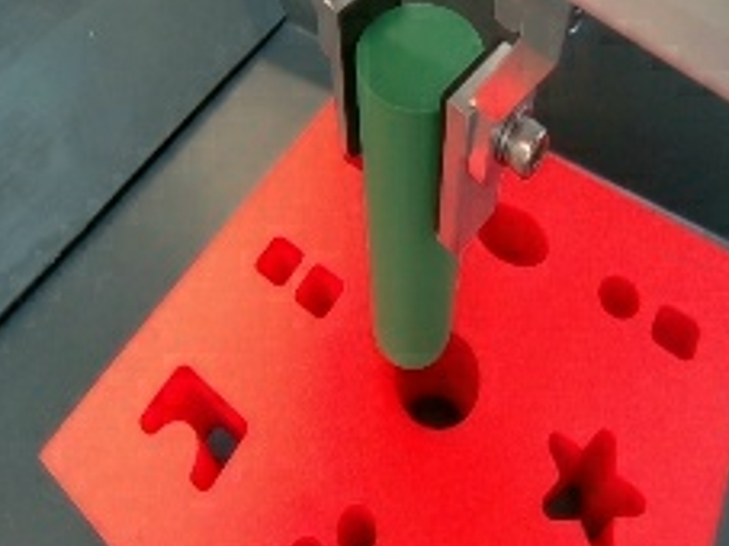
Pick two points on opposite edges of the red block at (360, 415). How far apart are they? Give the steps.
Physical span ≈ 24.8 cm
Opposite edges: (114, 363), (723, 492)
Apparent span = √((723 - 114)² + (492 - 363)²) = 623 px
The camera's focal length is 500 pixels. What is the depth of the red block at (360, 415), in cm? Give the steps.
Depth = focal length · physical span / apparent span = 500 · 24.8 / 623 = 19.9 cm
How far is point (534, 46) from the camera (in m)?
0.106
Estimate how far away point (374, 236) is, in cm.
15.1
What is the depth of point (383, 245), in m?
0.150
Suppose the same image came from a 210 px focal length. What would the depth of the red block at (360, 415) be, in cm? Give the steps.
Depth = focal length · physical span / apparent span = 210 · 24.8 / 623 = 8.4 cm
